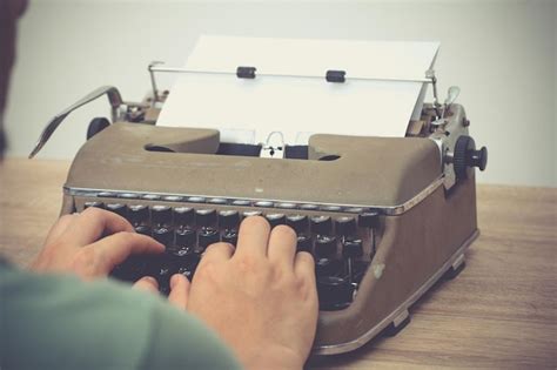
- the metal lever located at (x=79, y=103) depth (from camera) (millimeters): 1187
- excess range of the white sheet of paper located at (x=296, y=91) relative to the typewriter keyboard located at (x=223, y=220) (millimeters): 187
- pixel (x=228, y=190) z distance from camera (millimeters): 1044
- the white sheet of paper located at (x=296, y=91) → the typewriter keyboard located at (x=223, y=220) length (millimeters): 224
- distance from pixel (x=257, y=45) to the metal lever located at (x=79, y=103) (millimeters): 181
- camera range to the typewriter located at (x=319, y=197) (millimeters): 1021
- estimated depth of pixel (x=15, y=190) (millimeters): 1374
